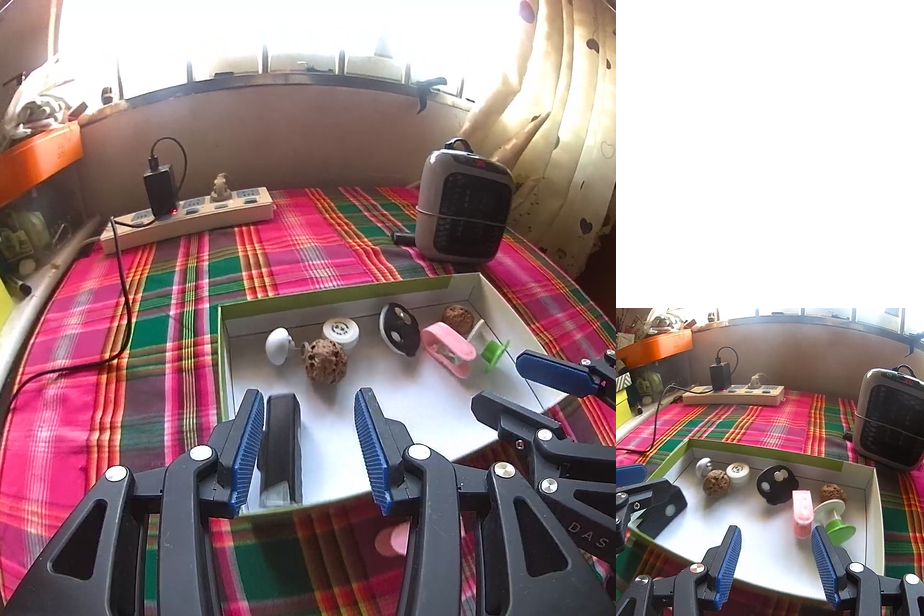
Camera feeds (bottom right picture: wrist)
Hey, how wide's the pink clip at (803, 513)?
A) 36 millimeters
B) 18 millimeters
B) 18 millimeters
